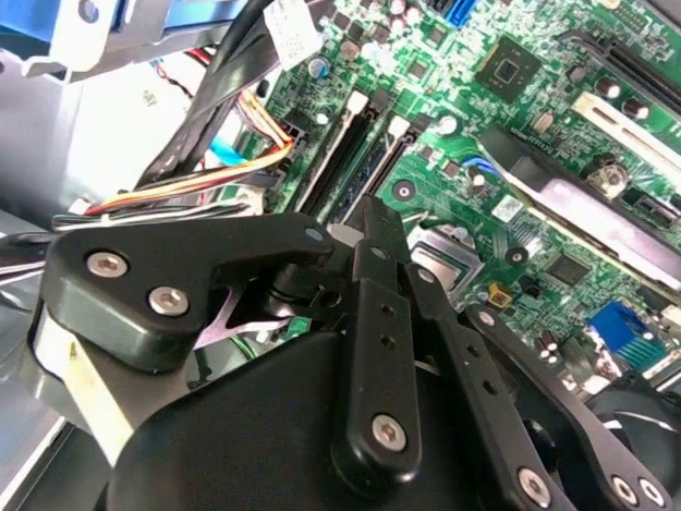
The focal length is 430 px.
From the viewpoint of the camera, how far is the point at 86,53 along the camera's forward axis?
0.081 metres

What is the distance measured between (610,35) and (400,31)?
3.47 inches

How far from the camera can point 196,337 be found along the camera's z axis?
2.92 inches

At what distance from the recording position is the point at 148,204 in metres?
0.179

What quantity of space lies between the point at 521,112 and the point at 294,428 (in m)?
0.185

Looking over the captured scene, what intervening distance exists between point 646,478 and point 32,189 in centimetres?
30.4

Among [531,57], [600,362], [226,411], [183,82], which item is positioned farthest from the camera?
[600,362]

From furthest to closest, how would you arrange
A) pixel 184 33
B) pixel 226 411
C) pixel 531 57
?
pixel 531 57 → pixel 184 33 → pixel 226 411

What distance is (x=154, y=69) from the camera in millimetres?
156

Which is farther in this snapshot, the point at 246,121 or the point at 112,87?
the point at 112,87

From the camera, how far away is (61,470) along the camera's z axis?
24.2 centimetres

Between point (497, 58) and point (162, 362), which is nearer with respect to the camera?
point (162, 362)

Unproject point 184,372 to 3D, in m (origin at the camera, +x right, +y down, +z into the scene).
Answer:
(-0.028, 0.021, 0.078)

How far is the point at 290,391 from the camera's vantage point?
0.073 meters

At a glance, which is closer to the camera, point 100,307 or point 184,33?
point 100,307

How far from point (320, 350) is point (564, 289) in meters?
0.210

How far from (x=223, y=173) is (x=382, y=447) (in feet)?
0.445

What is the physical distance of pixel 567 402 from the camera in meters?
0.101

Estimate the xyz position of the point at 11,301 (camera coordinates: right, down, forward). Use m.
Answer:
(-0.142, 0.020, 0.185)

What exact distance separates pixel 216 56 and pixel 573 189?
0.412 feet

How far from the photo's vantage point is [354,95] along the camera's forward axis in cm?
17.8

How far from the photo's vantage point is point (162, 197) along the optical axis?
17.5 centimetres

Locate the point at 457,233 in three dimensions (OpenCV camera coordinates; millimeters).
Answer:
(62, -12, 228)
